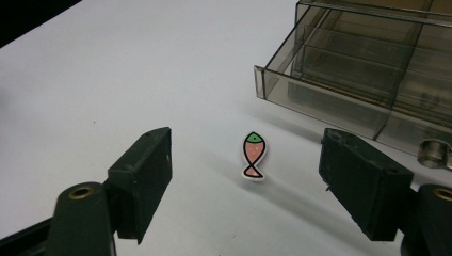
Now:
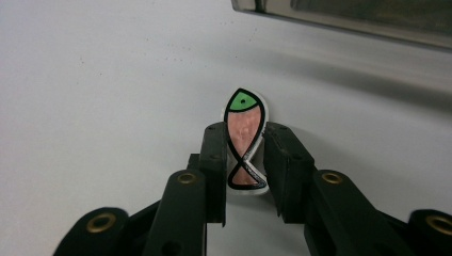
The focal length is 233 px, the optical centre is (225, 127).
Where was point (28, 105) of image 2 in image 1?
[133, 121]
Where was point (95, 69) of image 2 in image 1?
[175, 109]
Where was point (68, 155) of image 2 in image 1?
hidden
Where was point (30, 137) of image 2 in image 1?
[132, 138]
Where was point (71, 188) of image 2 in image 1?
hidden
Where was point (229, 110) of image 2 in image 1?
[247, 141]
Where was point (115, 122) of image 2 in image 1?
[183, 138]
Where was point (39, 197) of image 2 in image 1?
hidden
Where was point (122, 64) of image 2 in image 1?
[191, 109]
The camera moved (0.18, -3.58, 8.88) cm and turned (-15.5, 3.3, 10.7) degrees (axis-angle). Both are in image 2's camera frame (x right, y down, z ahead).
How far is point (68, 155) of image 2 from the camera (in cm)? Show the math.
Match in image 1: hidden, so can't triangulate
Estimated depth ≈ 13.2 cm
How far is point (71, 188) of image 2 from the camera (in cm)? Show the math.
Match in image 1: hidden, so can't triangulate
Estimated depth ≈ 12.5 cm
